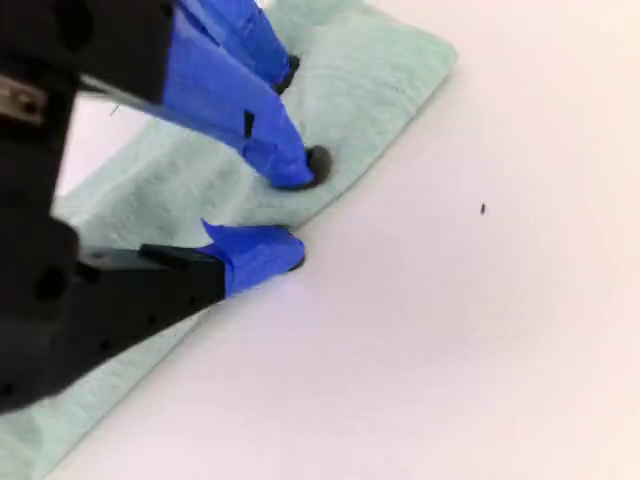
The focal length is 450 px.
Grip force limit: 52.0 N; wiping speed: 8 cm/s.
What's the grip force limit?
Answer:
52.0 N
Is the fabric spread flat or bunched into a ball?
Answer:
Spread mostly flat
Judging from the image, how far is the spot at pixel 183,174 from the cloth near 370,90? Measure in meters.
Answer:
roughly 0.078 m
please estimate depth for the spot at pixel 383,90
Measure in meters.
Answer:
The camera is 0.155 m from the spot at pixel 383,90.
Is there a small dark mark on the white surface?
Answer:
Yes, there is.
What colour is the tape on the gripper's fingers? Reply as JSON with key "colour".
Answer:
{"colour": "blue"}
